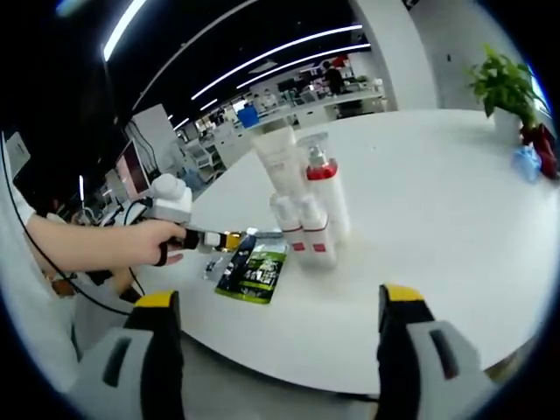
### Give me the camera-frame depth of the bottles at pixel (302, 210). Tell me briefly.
Approximately 7.9 inches.

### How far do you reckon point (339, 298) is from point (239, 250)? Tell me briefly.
Straight line: 8.4 inches.

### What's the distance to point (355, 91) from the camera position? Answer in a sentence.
It's roughly 109.4 inches from the lens.

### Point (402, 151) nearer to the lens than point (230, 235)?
No.

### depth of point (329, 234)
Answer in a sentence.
I'd estimate 8.4 inches.

